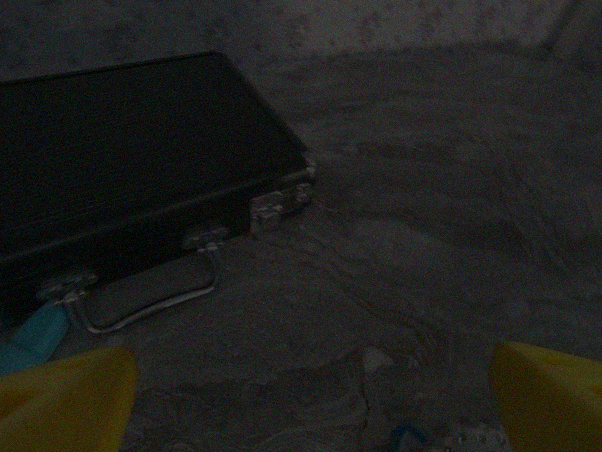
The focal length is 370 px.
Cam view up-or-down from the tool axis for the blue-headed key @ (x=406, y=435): down
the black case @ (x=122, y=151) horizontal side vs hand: left
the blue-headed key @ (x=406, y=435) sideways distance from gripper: 2.3 inches right
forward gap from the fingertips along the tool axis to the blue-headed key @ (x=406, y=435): 3.0 inches
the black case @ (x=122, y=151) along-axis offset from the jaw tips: 8.0 inches
